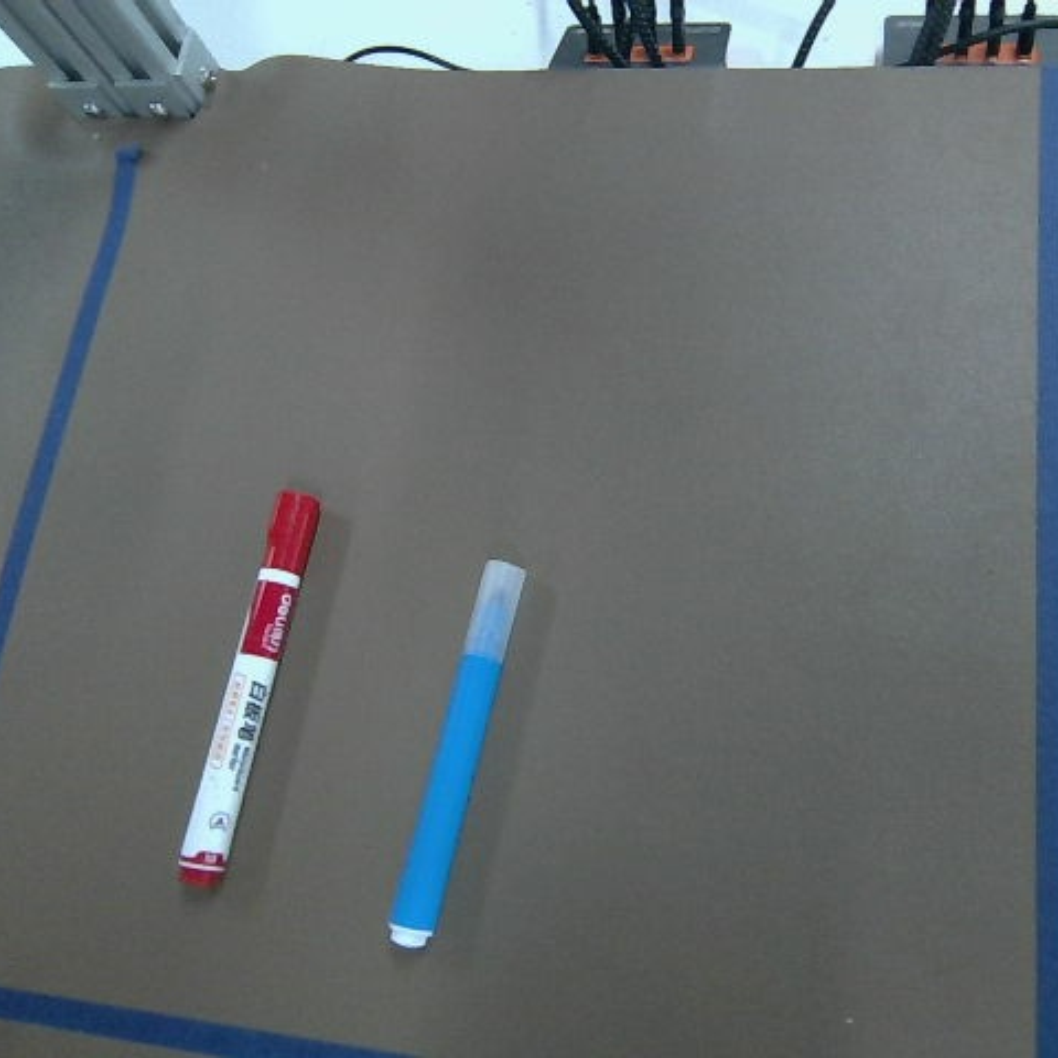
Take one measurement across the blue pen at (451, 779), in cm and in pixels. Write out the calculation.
Real span ~ 13.4 cm
Edge pixels: (406, 947), (510, 564)
Span in the image = sqrt((510 - 406)**2 + (947 - 564)**2) = 397 px
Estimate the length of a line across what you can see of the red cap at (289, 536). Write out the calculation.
Real span ~ 3.0 cm
Edge pixels: (281, 568), (302, 494)
Span in the image = sqrt((302 - 281)**2 + (568 - 494)**2) = 77 px
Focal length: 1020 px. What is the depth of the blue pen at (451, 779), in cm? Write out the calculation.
Distance from the camera = focal length * real span / span in the image = 1020 * 13.4 / 397 = 34.4 cm
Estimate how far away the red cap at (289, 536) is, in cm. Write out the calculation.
Distance from the camera = focal length * real span / span in the image = 1020 * 3.0 / 77 = 39.7 cm
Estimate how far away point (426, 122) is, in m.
0.452
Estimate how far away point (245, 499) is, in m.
0.406
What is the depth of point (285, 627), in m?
0.380
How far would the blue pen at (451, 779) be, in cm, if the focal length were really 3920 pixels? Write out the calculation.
Distance from the camera = focal length * real span / span in the image = 3920 * 13.4 / 397 = 132.3 cm
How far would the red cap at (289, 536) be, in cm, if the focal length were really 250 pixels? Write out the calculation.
Distance from the camera = focal length * real span / span in the image = 250 * 3.0 / 77 = 9.7 cm
